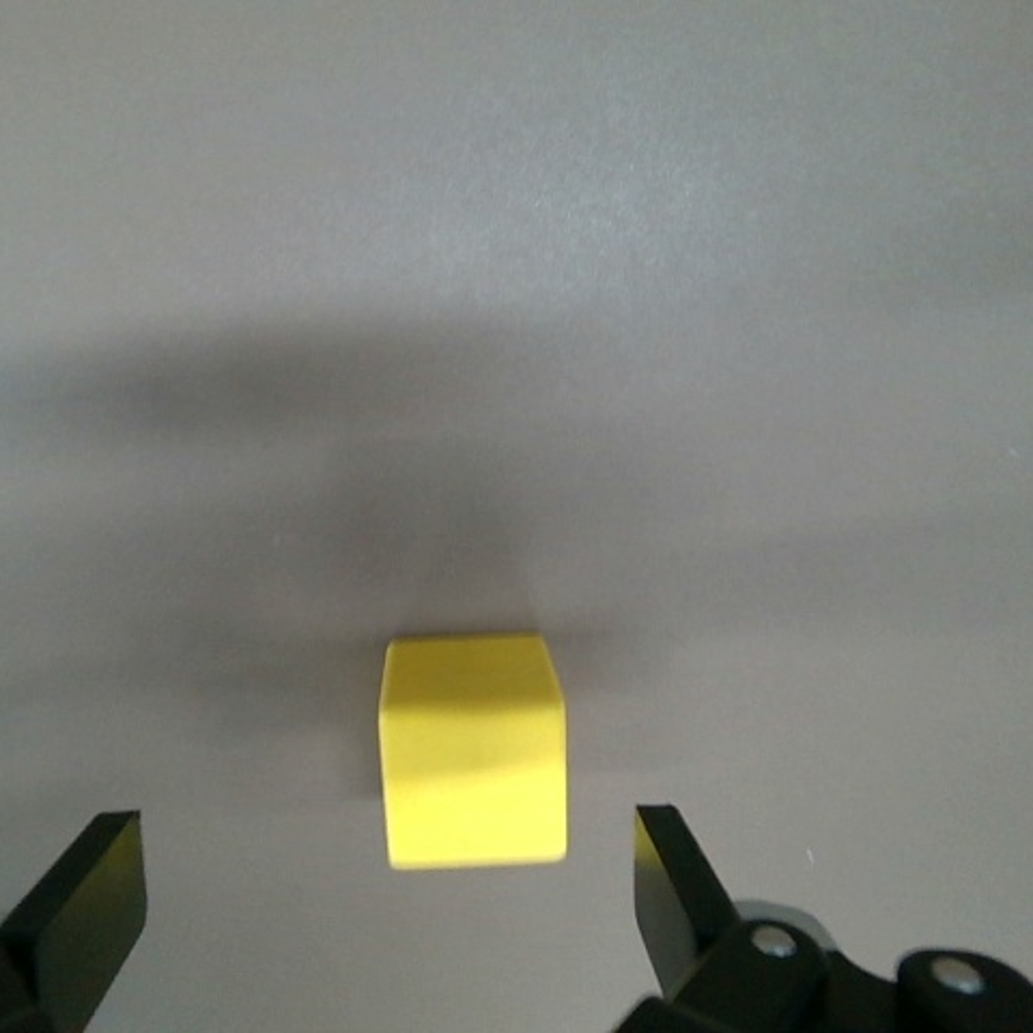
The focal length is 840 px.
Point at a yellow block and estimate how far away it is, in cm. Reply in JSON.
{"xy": [470, 722], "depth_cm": 21.8}
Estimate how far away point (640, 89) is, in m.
0.224
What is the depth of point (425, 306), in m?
0.238
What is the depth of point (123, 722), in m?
0.271
